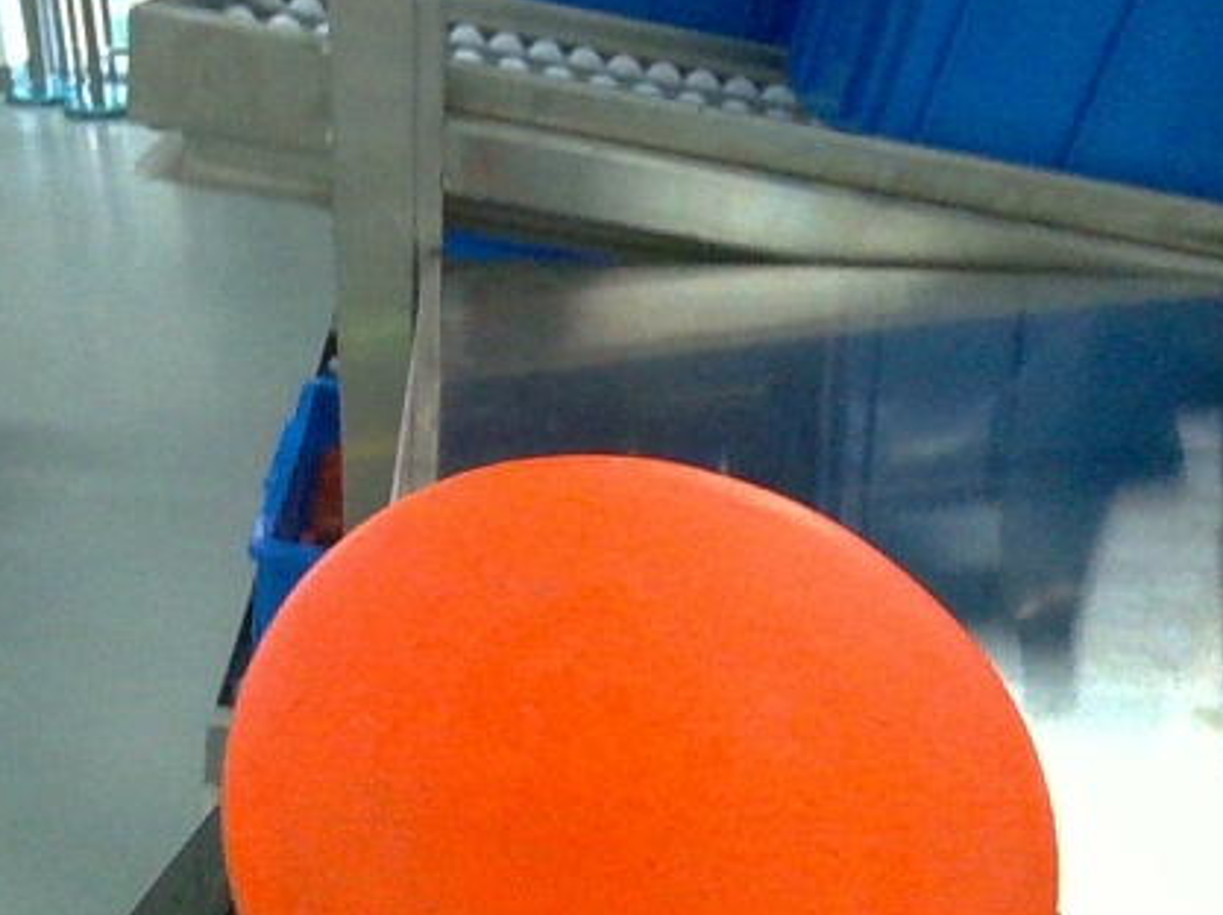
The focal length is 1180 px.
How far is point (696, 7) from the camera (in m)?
1.172
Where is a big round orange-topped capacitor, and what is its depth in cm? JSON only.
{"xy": [646, 860], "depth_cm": 6.3}
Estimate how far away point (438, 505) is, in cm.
7.2
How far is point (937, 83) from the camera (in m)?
0.766
